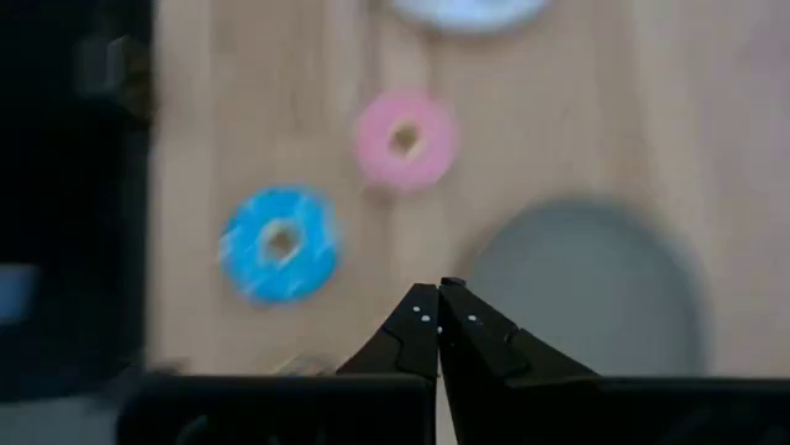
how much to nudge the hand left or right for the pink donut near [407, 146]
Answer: 3 millimetres left
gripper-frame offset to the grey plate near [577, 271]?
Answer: 134 millimetres right; 92 millimetres down; 192 millimetres forward
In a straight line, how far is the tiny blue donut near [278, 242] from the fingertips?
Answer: approximately 197 millimetres
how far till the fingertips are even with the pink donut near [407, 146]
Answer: approximately 206 millimetres
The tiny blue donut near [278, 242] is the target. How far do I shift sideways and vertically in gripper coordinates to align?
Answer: 95 millimetres left; 55 millimetres down
